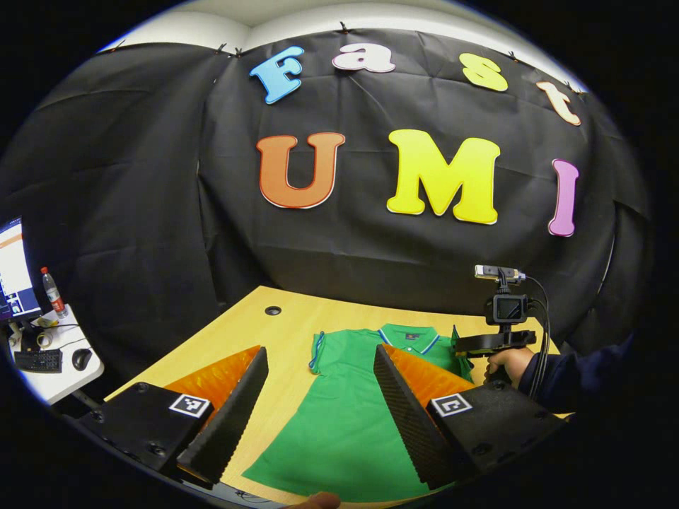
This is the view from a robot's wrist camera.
Input: Let me know the depth of the green polo shirt at pixel (346, 416). In mm, please.
Output: 312
Input: So how far away from us is the surface at (363, 181) in this picture? In mm, please.
Output: 642
Input: Measure how far the green polo shirt at pixel (346, 416) and the surface at (334, 230) are from each other. In mm, please.
Output: 573
Input: please estimate depth for the surface at (267, 153)
In mm, please.
Output: 693
Input: Does the gap between the lens and the surface at (334, 230) exceed 400 millimetres? (Y/N)
Output: Y
Input: Estimate the distance between the camera and the surface at (364, 273). In mm, please.
Output: 711
Input: Please give distance of the surface at (448, 143) from the surface at (339, 271). In mm, please.
Output: 575
